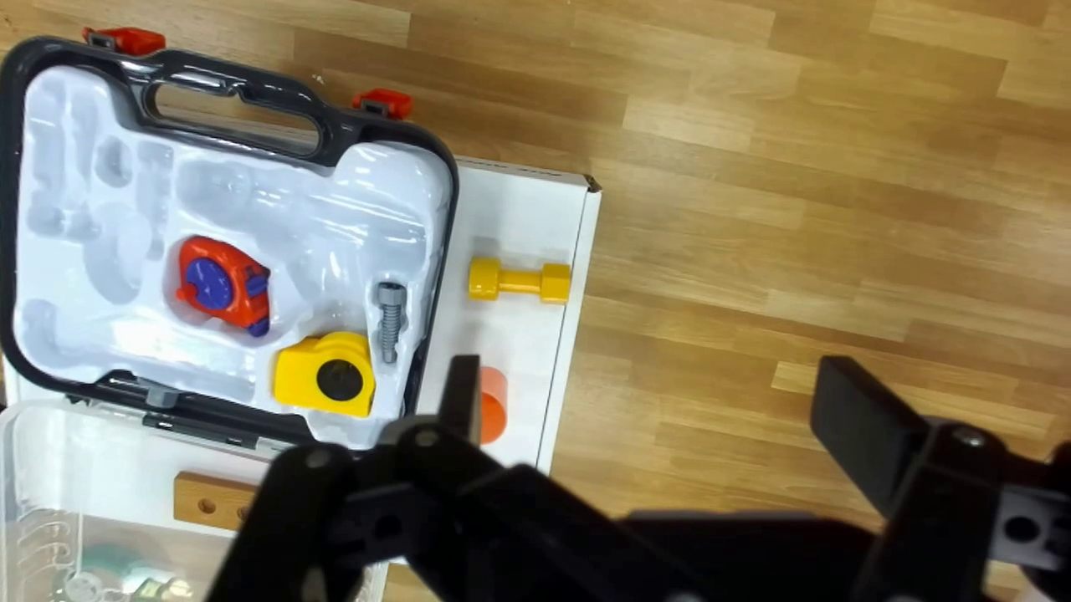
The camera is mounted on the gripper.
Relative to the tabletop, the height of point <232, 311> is 153 mm.
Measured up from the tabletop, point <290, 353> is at 166 mm.
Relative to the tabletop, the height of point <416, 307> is 162 mm.
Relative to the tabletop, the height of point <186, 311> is 152 mm.
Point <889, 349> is 0 mm above the tabletop.
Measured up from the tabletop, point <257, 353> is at 163 mm.
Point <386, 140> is 148 mm above the tabletop.
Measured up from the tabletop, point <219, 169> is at 152 mm.
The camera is 533 mm above the tabletop.
